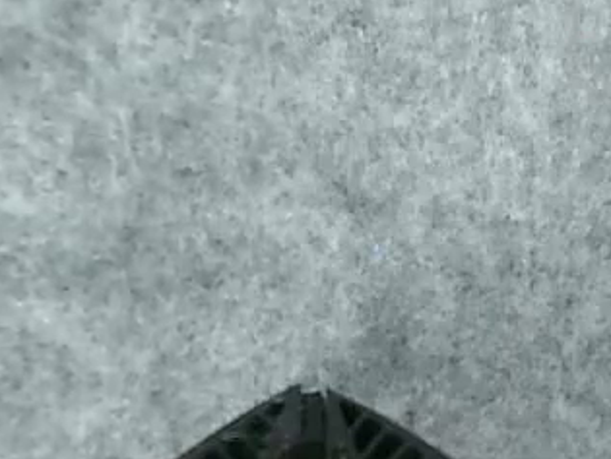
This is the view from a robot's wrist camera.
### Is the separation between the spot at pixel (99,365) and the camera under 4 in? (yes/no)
no

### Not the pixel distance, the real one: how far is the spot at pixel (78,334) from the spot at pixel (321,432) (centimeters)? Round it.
5

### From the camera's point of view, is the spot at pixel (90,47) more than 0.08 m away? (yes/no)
yes

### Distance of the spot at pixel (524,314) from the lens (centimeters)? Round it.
15

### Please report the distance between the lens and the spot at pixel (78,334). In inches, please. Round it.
6

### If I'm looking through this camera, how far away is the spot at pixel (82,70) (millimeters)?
152

